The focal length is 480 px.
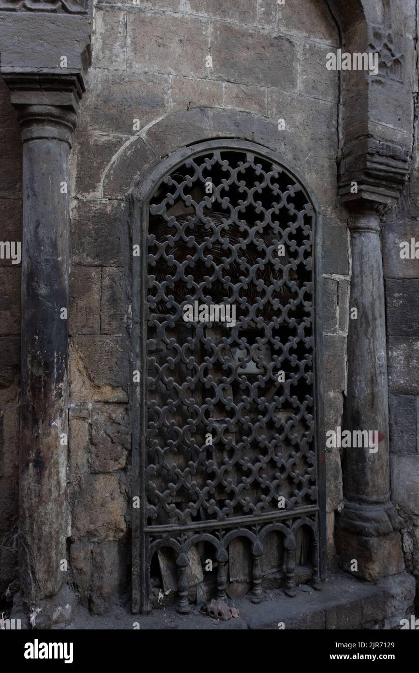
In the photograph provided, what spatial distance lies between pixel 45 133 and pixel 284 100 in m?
1.65

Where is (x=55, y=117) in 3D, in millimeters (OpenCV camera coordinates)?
(-848, -1209, 2639)

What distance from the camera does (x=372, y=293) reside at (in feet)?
11.2

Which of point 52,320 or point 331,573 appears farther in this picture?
point 331,573

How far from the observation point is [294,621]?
2883 mm

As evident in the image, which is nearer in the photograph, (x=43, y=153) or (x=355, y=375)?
(x=43, y=153)

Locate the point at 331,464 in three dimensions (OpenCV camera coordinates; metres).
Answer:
(0.86, 0.91, 3.39)

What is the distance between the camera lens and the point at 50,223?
263cm

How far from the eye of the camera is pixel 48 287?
8.61ft

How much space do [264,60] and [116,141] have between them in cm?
120

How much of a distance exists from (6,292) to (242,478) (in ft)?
5.99

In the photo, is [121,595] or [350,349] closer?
[121,595]

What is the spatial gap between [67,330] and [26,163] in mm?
949

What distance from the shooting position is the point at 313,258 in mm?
3256

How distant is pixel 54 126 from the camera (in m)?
2.66

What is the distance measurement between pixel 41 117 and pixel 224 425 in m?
2.06

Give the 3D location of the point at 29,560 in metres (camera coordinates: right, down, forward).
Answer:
(-0.96, 1.19, 2.54)

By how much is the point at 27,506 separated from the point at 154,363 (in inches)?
40.7

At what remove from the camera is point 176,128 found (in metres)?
3.00

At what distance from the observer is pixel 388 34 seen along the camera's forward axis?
3.37 meters

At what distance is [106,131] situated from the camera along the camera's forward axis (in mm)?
2916
